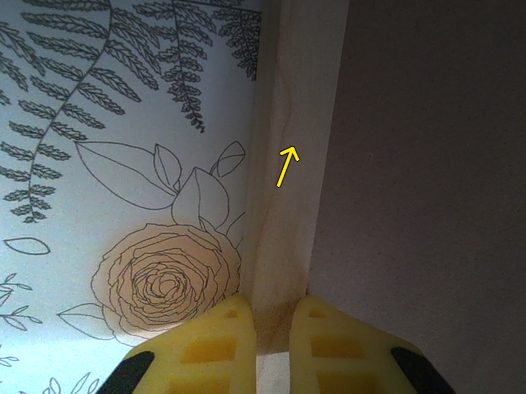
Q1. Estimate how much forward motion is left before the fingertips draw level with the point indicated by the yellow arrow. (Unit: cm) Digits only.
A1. 0.6

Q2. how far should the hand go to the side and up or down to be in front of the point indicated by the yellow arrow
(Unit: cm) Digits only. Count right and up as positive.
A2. 0.5, 4.8

